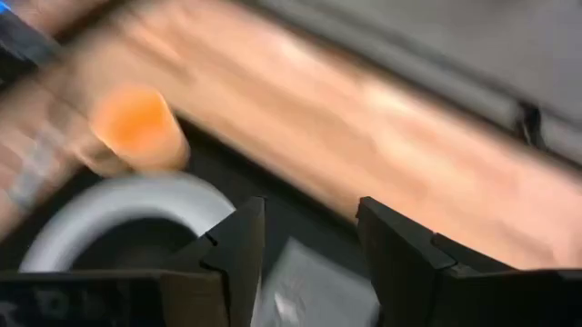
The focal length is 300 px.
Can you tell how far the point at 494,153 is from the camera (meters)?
about 0.448 m
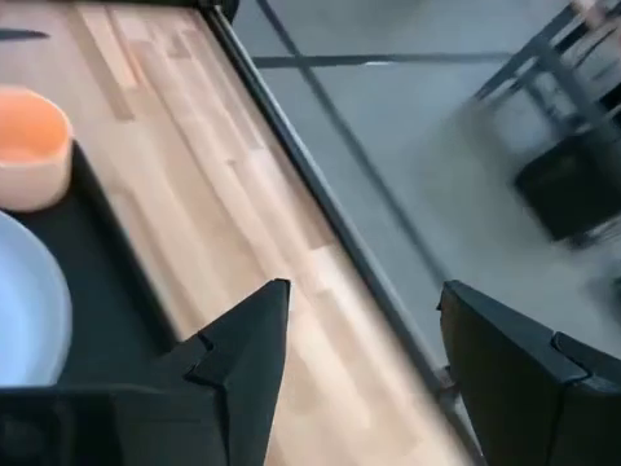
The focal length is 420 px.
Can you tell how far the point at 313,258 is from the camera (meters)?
about 0.576 m
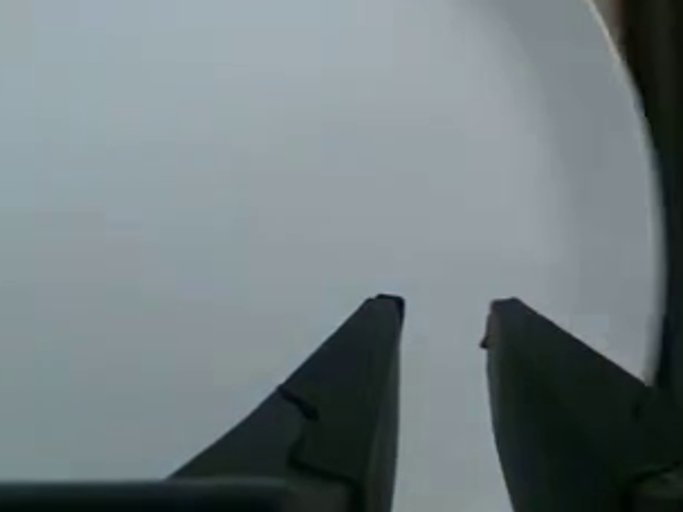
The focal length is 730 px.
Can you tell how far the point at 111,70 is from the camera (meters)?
about 0.201 m
